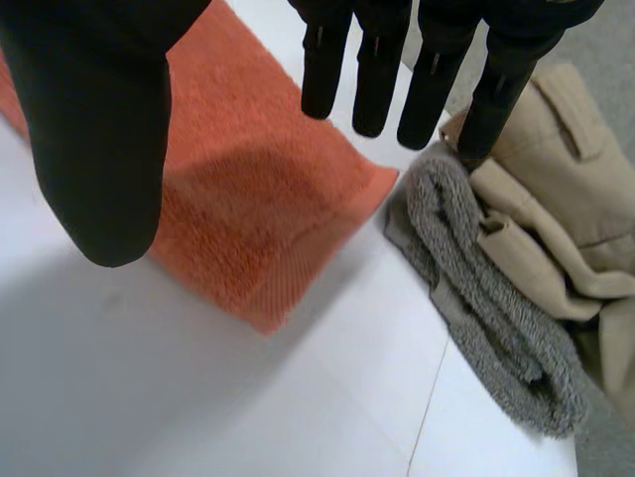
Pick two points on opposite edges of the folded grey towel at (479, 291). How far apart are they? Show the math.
Physical size ≈ 18.2 cm
Edges: (405, 172), (569, 434)
Size in pixels = √((569 - 405)² + (434 - 172)²) = 309 px
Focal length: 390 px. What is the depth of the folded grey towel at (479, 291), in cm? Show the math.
Depth = focal length × physical size / size in pixels = 390 × 18.2 / 309 = 23.0 cm
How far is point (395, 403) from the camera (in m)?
0.188
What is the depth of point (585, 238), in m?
0.207
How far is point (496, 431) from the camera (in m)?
0.225
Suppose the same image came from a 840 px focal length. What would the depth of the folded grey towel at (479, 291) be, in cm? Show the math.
Depth = focal length × physical size / size in pixels = 840 × 18.2 / 309 = 49.5 cm
